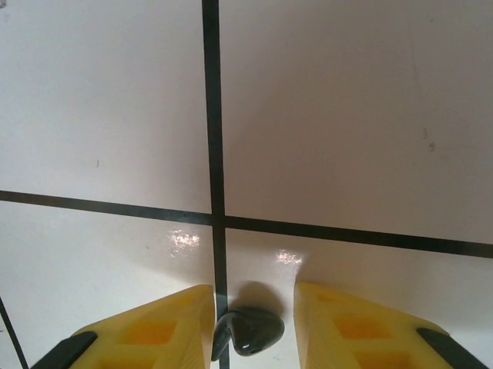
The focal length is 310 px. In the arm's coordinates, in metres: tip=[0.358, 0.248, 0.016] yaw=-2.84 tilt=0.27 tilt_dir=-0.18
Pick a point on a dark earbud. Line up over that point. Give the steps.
Dark earbud: pixel (250, 331)
Going straight down, the gripper lands at: (254, 294)
Offset right in the picture ≈ 0.000 m
Offset up in the picture ≈ -0.007 m
Picture right, in the arm's axes = (cos(yaw), sin(yaw)) = (cos(-2.84), sin(-2.84)) = (-0.955, -0.297)
Picture up, in the arm's axes = (-sin(yaw), cos(yaw)) = (0.297, -0.955)
Move = offset right · picture right + offset up · picture up = 0.000 · (-0.955, -0.297) + (-0.007) · (0.297, -0.955) = (-0.002, 0.007) m
Goal = tip + move = (0.358, 0.248) + (-0.002, 0.007) = (0.356, 0.255) m
Length of the move = √((-0.002)² + 0.007²) = 0.007 m
Lined up already (within 0.02 m)? 0.007 < 0.02, so yes
